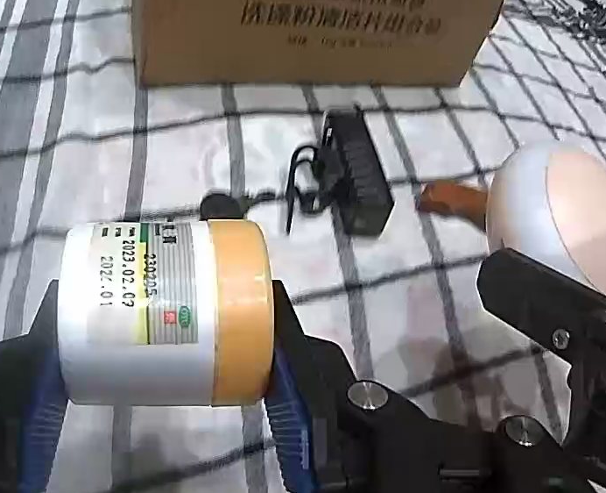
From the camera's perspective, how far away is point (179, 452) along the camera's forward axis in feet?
0.622

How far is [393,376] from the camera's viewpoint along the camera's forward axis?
0.234 m

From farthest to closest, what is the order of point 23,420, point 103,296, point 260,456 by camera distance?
point 260,456
point 103,296
point 23,420

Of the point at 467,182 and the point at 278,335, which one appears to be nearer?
the point at 278,335

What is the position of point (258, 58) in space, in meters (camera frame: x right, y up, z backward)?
(-0.023, 0.107, -0.296)

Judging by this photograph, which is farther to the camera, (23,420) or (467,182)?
(467,182)

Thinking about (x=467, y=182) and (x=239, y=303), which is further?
(x=467, y=182)

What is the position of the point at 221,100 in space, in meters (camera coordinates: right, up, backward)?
(-0.046, 0.084, -0.300)

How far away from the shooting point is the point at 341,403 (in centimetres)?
8.5

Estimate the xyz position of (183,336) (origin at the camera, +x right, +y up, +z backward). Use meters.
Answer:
(-0.021, -0.016, -0.094)

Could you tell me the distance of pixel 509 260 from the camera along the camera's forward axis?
0.144 m

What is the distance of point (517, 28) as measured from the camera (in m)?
0.479

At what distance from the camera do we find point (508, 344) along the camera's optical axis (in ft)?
0.857

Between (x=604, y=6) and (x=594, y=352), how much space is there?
2.177 feet

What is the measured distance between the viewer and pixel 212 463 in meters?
0.191

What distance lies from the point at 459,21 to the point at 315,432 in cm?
30.6

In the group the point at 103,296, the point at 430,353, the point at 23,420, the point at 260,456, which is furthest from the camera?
the point at 430,353

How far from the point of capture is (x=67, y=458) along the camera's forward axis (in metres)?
0.174

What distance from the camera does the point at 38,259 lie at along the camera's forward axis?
0.212 m

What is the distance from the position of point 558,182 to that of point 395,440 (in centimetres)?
10.5

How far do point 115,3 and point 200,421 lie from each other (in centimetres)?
28.5

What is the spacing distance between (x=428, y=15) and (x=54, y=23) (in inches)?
9.56

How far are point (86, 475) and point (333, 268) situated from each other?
143 mm
